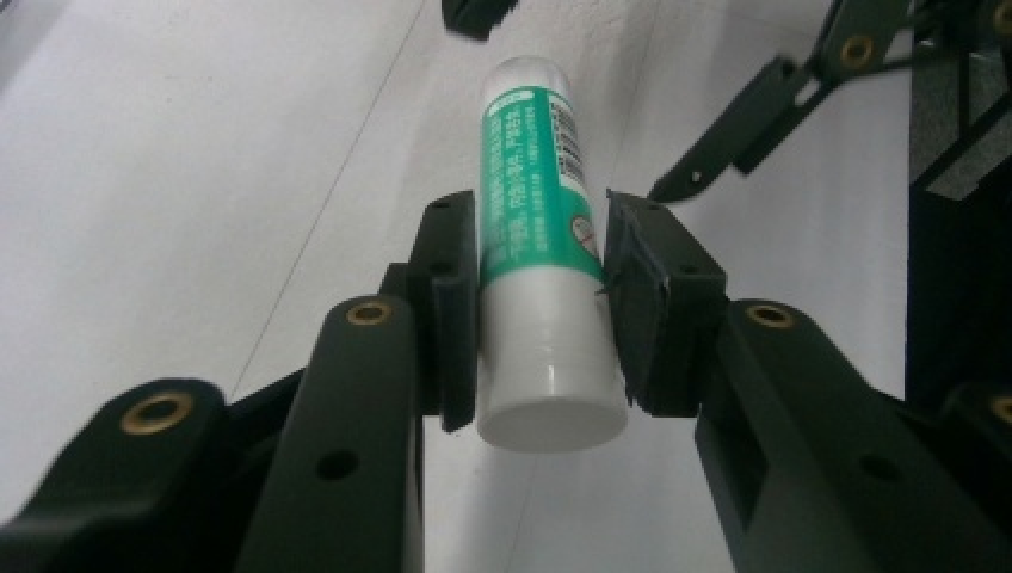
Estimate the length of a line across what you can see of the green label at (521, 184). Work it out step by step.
Actual size: about 1.9 cm
Edges: (484, 187), (582, 181)
Size in the image = sqrt((582 - 484)^2 + (187 - 181)^2) = 98 px
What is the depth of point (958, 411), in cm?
6.3
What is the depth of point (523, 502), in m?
0.15
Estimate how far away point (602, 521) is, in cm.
14.9
